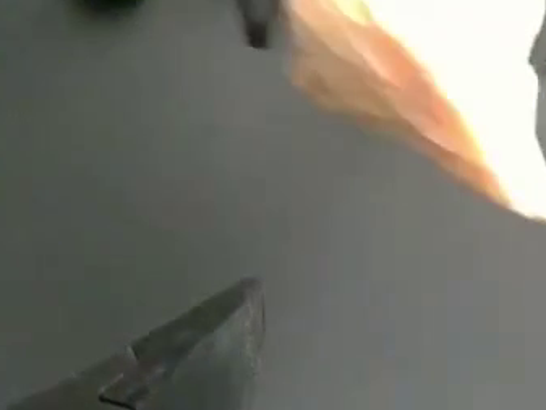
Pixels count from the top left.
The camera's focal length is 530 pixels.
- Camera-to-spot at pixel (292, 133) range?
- 12.2 inches.
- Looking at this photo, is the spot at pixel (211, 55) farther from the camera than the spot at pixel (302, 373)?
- Yes.
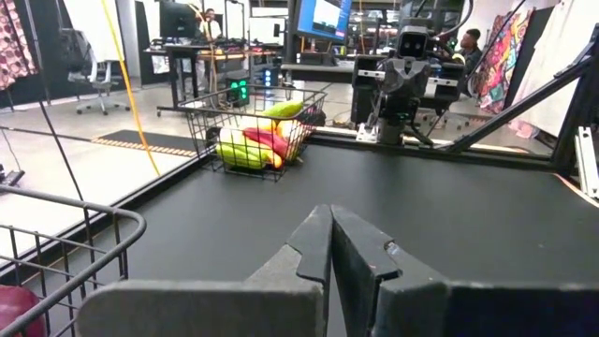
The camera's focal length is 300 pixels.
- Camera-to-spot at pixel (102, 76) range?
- 176.5 inches.
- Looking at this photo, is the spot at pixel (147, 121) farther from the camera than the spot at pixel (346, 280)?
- Yes.
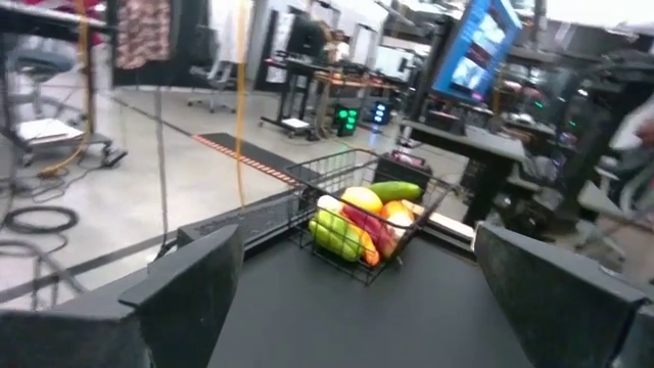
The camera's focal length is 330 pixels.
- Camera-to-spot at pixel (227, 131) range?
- 161.9 inches.
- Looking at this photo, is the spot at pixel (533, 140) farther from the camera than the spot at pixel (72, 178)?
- Yes.
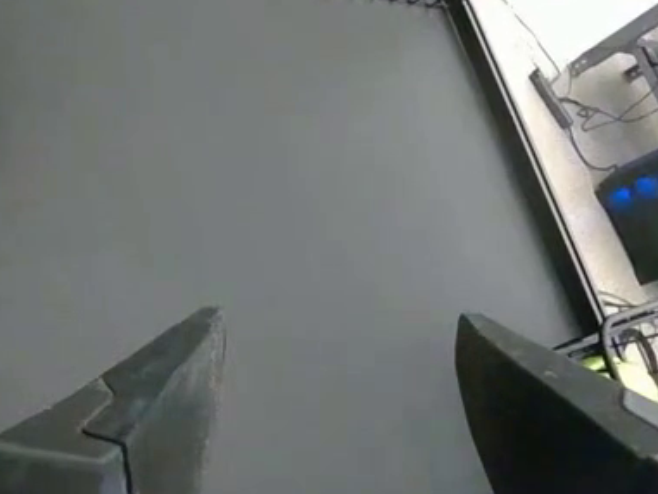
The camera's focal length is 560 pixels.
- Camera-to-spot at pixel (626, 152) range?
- 110.0 inches.
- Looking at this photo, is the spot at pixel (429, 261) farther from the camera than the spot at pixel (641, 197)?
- No.
